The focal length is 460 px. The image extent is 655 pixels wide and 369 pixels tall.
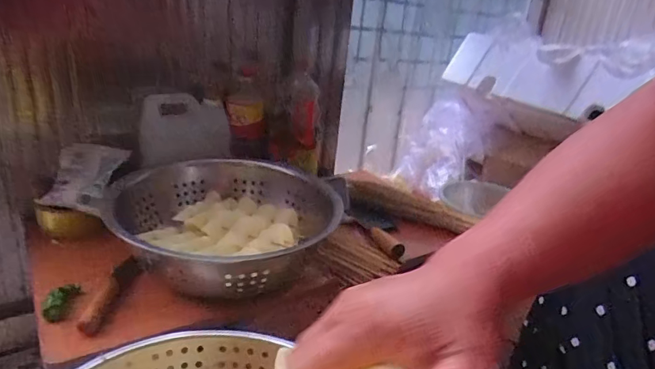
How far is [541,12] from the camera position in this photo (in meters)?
1.621

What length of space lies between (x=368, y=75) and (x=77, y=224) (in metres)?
0.823

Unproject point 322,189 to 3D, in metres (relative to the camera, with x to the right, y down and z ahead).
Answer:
(-0.011, 0.010, 0.864)

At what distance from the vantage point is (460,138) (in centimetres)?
141.1

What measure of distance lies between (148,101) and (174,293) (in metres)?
0.382

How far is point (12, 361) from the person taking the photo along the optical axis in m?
0.859

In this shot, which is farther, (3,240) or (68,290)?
(3,240)

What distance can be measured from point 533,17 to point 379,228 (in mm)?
1126

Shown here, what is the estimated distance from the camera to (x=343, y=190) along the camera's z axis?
3.085 ft

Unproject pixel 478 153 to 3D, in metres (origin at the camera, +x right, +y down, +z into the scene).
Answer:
(0.429, -0.087, 1.325)

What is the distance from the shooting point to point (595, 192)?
0.304 metres

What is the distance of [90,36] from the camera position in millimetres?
1032

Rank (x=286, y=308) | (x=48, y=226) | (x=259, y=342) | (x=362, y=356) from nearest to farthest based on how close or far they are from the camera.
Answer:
(x=362, y=356)
(x=259, y=342)
(x=286, y=308)
(x=48, y=226)

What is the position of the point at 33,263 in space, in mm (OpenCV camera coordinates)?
(-495, 133, 758)

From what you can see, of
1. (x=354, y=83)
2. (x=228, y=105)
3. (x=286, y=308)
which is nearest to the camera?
(x=286, y=308)

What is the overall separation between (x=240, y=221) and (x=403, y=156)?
780 mm

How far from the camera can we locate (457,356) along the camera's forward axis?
222mm

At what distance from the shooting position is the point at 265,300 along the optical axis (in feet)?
2.275

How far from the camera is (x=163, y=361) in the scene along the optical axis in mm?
505

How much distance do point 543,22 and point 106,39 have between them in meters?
1.386

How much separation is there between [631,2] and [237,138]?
1254 mm

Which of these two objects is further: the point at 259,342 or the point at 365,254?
the point at 365,254
